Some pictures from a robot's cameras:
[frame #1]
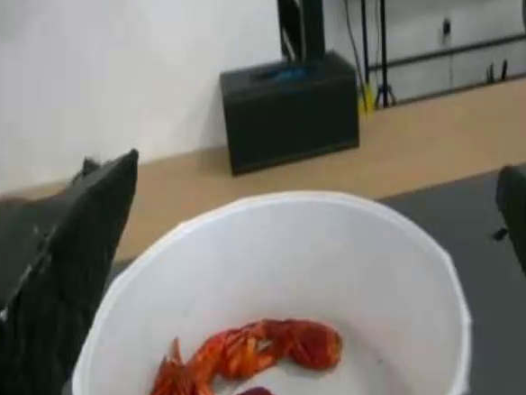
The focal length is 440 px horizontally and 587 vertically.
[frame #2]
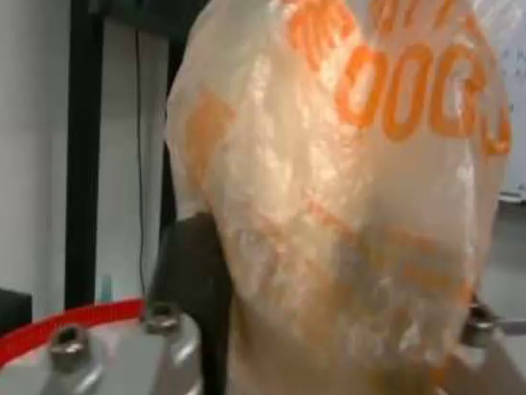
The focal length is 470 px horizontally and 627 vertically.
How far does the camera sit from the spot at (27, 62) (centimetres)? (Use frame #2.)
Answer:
75
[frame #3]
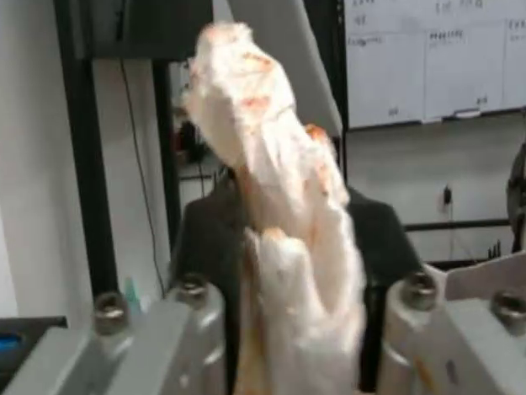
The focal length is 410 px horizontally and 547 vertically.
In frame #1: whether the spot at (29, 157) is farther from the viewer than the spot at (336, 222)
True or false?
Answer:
True
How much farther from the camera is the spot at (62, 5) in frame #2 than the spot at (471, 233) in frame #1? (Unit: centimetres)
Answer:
35
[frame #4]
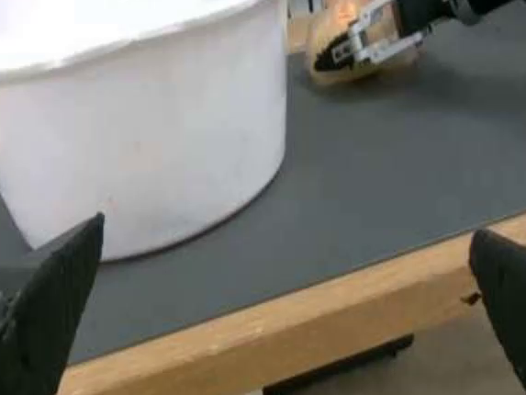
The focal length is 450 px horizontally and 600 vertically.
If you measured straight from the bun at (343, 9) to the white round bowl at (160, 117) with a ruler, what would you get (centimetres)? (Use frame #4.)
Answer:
26
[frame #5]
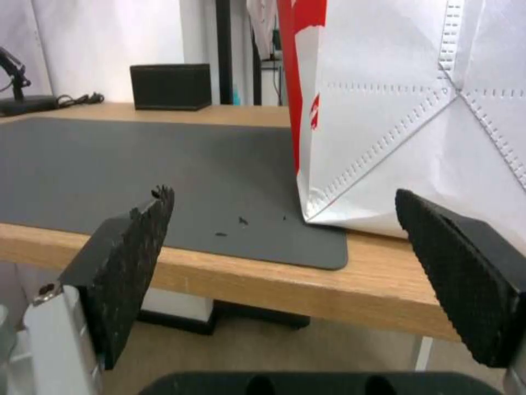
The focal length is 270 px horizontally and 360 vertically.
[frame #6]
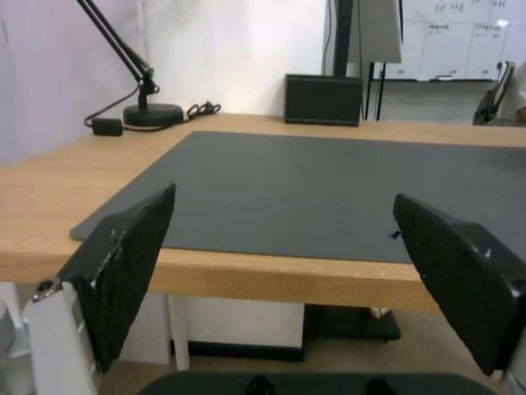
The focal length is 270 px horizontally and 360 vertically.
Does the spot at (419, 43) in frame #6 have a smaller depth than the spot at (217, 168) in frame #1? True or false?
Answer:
False
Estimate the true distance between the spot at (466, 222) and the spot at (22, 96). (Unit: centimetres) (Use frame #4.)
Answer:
23
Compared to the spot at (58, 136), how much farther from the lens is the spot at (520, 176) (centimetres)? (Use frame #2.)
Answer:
167
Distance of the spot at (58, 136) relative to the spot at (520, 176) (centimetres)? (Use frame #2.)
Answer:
244
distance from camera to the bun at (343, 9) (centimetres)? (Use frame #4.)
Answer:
43
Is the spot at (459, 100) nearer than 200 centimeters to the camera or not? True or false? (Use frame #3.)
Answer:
False
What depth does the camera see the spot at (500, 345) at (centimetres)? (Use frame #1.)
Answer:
35
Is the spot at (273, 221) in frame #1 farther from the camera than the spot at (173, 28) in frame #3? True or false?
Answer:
False
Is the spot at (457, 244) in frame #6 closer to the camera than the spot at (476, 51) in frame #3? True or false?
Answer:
True
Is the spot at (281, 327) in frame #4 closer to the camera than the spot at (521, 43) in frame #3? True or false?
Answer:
True
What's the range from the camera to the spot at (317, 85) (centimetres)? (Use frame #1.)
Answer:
63
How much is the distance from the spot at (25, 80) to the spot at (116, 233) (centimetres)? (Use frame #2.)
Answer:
41
